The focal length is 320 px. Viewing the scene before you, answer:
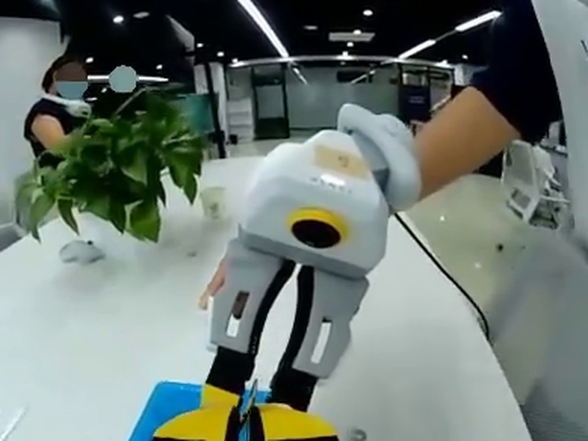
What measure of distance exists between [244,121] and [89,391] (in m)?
6.170

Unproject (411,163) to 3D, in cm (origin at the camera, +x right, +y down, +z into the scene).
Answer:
(6.0, -2.9, 15.2)

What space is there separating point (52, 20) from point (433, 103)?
6.171 meters

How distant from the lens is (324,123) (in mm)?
6093

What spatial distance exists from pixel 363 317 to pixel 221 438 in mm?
373

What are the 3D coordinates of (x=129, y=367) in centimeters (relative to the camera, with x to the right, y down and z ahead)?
(-20.0, 18.0, 32.5)

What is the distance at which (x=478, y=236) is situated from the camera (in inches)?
101.97

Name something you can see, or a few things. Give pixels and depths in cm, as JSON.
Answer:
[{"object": "potted plant", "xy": [117, 168], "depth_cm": 45.8}]

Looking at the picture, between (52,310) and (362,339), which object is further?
(52,310)

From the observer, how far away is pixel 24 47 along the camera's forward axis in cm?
207.2

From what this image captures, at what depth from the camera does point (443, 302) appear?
446 millimetres

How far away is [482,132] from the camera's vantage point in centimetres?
26.0

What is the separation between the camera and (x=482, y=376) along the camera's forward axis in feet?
0.987

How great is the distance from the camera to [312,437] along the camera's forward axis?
78 mm

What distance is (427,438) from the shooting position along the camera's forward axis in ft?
0.774

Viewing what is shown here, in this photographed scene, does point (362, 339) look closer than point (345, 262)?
No

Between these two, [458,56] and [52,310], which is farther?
[458,56]

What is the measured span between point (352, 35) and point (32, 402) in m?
6.238
